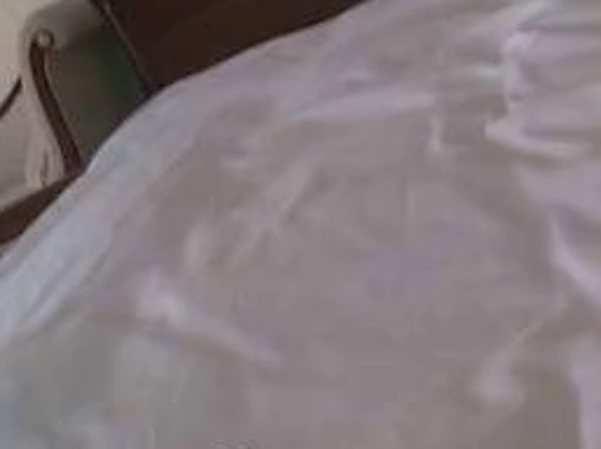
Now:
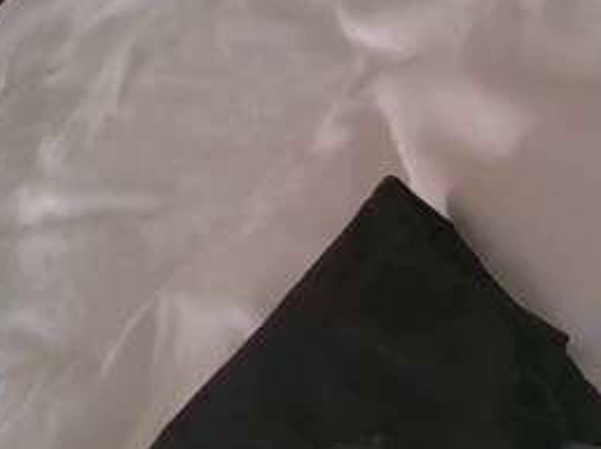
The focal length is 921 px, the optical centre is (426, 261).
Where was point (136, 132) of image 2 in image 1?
[287, 268]
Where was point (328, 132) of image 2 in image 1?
[499, 377]
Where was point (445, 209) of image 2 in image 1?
out of view
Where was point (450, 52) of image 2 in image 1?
out of view
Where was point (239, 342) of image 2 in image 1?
out of view
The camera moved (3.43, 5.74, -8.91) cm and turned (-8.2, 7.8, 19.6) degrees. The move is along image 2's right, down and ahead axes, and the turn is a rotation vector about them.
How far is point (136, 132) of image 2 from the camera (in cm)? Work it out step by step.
Match in image 1: (287, 268)
Lens distortion: small
Without the rotation = (287, 268) rotated by (8.2, -7.8, -19.6) degrees = (144, 206)
Shift in y = 206 - 132 = 74 px
Pixels from centre = 206 - 261 = -55 px
Depth = (focal length * move down - pixels from centre * move ahead) / shift = (921 * 5.74 - (-55) * (-8.91)) / 74 = (5286.54 - 490.05) / 74 = 4796.49 / 74 = 64.8 cm
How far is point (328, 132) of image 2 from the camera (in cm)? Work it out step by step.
Match in image 1: (499, 377)
Lens distortion: small
Without the rotation = (499, 377) rotated by (8.2, -7.8, -19.6) degrees = (388, 237)
Shift in y = 237 - 132 = 105 px
Pixels from centre = 237 - 261 = -24 px
Depth = (focal length * move down - pixels from centre * move ahead) / shift = (921 * 5.74 - (-24) * (-8.91)) / 105 = (5286.54 - 213.84) / 105 = 5072.7 / 105 = 48.3 cm
